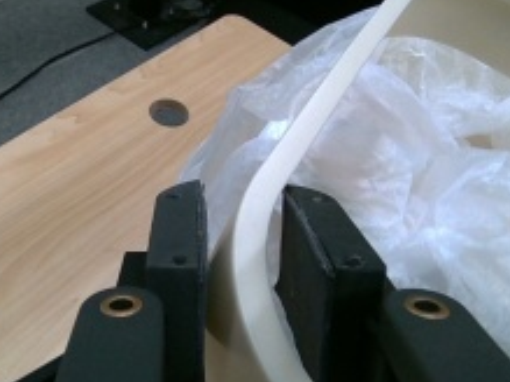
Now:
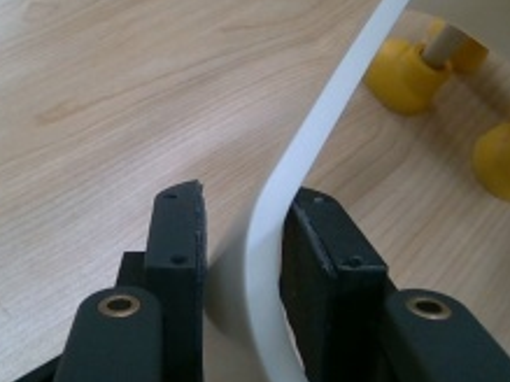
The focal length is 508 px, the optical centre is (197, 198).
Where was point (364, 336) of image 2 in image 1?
on the gripper
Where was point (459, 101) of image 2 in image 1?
hidden
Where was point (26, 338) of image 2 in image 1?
out of view
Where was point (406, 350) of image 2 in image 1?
on the gripper
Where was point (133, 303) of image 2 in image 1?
on the gripper
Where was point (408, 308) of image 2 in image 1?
on the gripper
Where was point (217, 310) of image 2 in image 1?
on the gripper
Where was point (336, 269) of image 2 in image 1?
on the gripper
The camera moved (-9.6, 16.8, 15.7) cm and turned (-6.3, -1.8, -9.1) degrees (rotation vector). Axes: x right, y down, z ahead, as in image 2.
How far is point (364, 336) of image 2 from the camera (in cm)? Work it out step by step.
Same point in image 1: it moves with the camera, so can't triangulate
Depth by eye ≈ 7.7 cm
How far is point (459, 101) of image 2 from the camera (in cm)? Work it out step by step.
Same point in image 1: hidden, so can't triangulate
Depth by eye ≈ 29.7 cm
